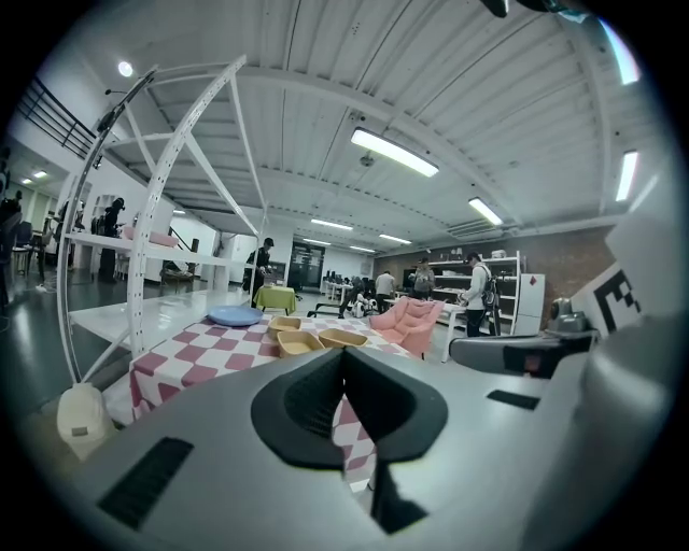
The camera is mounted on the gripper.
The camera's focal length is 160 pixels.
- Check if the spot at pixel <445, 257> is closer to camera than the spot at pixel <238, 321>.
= no
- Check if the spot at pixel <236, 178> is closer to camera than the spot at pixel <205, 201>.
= no
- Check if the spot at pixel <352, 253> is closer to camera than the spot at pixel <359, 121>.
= no
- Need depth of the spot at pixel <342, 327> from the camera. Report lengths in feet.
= 2.6
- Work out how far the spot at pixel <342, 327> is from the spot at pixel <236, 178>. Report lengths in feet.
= 5.6
